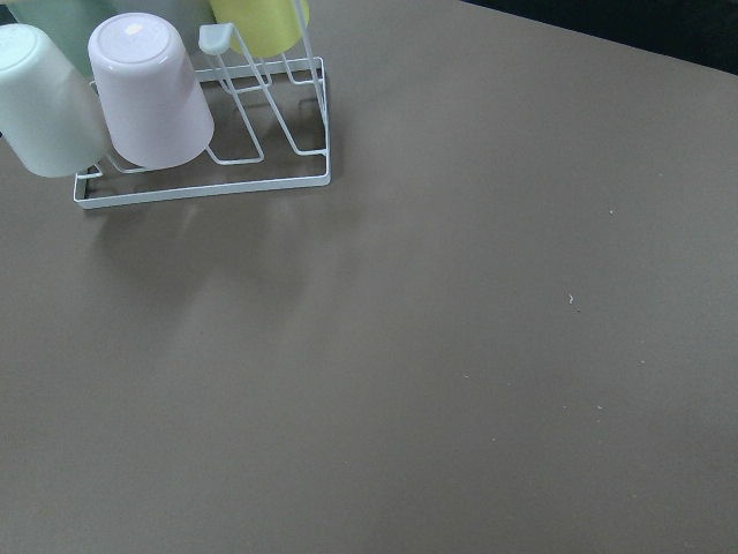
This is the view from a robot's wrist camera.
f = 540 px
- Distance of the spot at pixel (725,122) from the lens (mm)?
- about 470 mm
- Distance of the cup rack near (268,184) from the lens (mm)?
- about 470 mm
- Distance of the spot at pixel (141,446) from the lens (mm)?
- about 408 mm
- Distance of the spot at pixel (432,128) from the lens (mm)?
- about 488 mm
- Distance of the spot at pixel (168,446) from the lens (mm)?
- about 407 mm
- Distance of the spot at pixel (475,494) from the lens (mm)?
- about 382 mm
